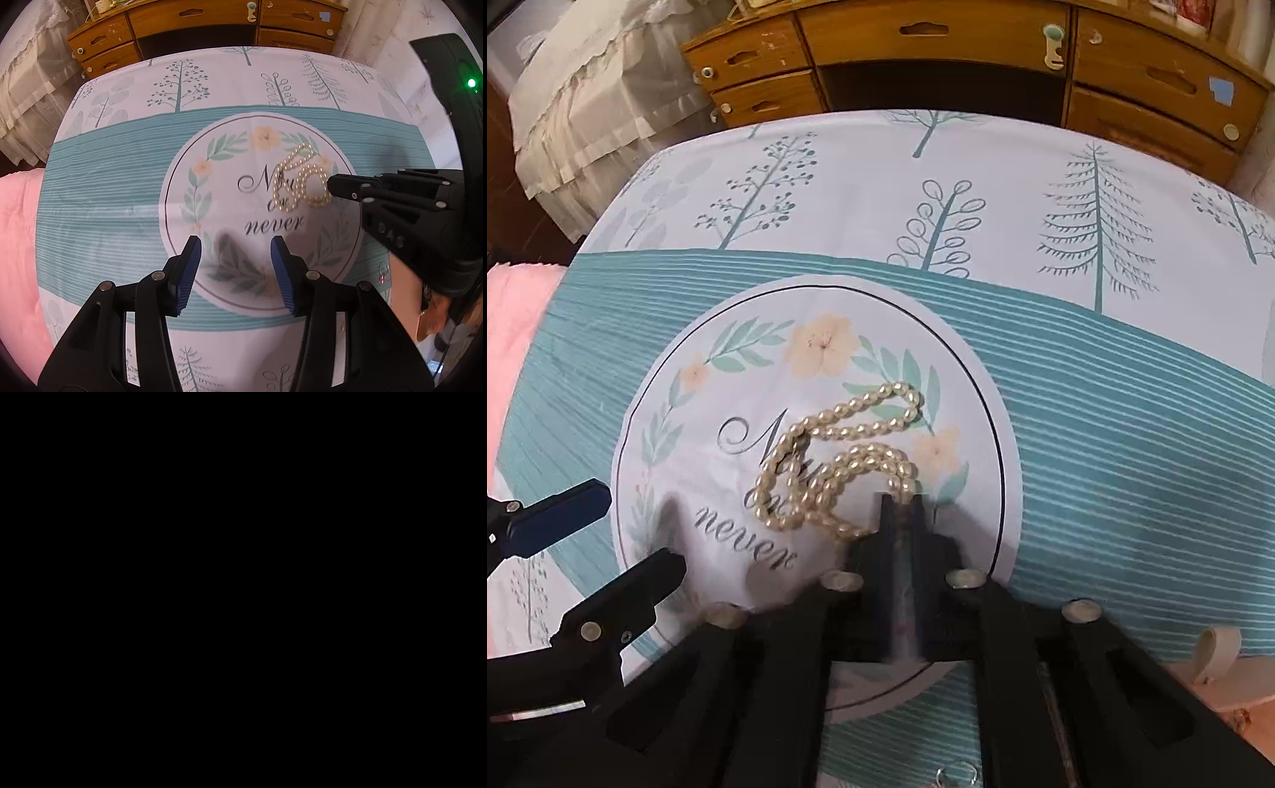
How far is the spot at pixel x=260, y=55 located from the tablecloth @ x=105, y=180? (in cm)
Answer:
about 28.8 centimetres
Does the gap between the lens and the tablecloth @ x=105, y=180 exceed 8 centimetres? Answer yes or no.
Answer:
yes
Which has more distance from the camera: the spot at pixel x=327, y=232 or the spot at pixel x=199, y=136?
Answer:
the spot at pixel x=199, y=136
How far off is the spot at pixel x=196, y=82 from whoever took this picture? (in cm)
Answer:
about 21.5 centimetres
Find which of the spot at pixel x=172, y=118 and the spot at pixel x=276, y=286 lies farther from the camera.
Answer:
the spot at pixel x=172, y=118
What's the z-distance of the spot at pixel x=348, y=156 from the camera? (in cm)
Answer:
about 18.0 centimetres
the camera and the spot at pixel x=260, y=55 more than 40 centimetres apart? Answer yes or no.
Answer:
no
